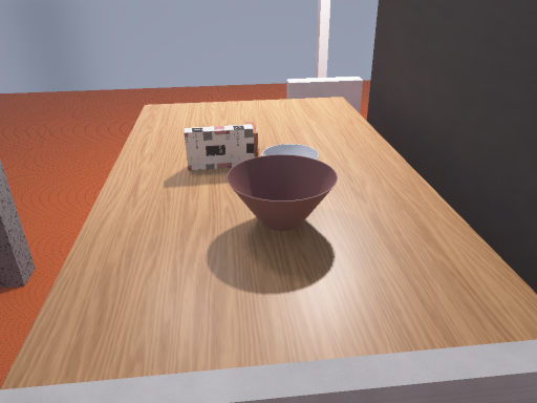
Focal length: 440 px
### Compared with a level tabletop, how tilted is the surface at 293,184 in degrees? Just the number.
57

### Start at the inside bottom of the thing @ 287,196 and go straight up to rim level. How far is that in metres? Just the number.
0.10

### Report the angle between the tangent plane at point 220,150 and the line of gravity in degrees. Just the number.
0

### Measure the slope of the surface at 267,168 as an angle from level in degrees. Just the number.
58

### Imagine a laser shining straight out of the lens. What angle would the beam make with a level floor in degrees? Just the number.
28

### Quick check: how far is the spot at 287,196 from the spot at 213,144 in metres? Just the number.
0.29

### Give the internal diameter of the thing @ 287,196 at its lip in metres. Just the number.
0.23

